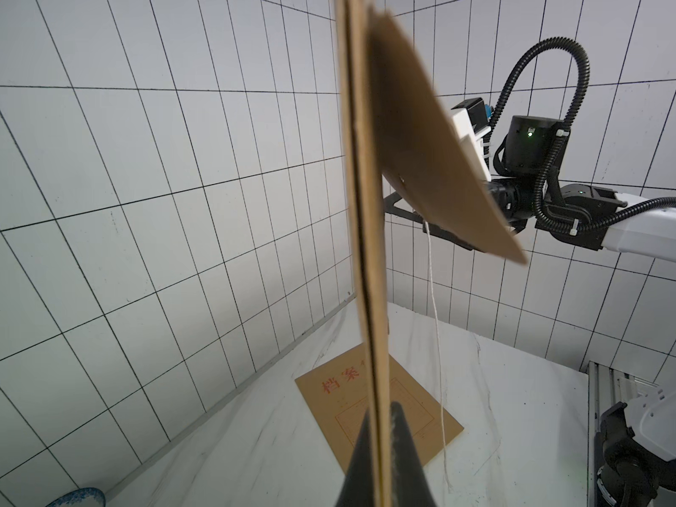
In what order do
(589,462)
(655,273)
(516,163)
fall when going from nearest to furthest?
(516,163), (589,462), (655,273)

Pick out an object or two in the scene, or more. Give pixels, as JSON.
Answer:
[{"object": "string", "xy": [437, 327]}]

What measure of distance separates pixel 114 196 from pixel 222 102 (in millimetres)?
248

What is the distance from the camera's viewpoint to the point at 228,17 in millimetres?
569

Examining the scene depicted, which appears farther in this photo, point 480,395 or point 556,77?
point 480,395

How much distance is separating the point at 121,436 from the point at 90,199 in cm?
41.0

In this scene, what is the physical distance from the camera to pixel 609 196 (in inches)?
12.11

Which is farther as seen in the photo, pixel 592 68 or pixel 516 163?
pixel 592 68

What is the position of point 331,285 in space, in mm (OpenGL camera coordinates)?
(-15, -102, -962)

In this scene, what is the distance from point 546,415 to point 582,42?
0.689 m

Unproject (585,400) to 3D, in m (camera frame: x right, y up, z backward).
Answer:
(0.551, -0.306, -0.565)

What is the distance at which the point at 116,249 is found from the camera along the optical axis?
1.716ft

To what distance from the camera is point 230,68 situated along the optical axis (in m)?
0.591

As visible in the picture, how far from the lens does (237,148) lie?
2.081 ft

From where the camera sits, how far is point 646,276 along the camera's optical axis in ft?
1.692

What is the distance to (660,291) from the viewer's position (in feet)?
1.665

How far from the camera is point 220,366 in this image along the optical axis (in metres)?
0.713

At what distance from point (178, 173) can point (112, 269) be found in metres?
0.188
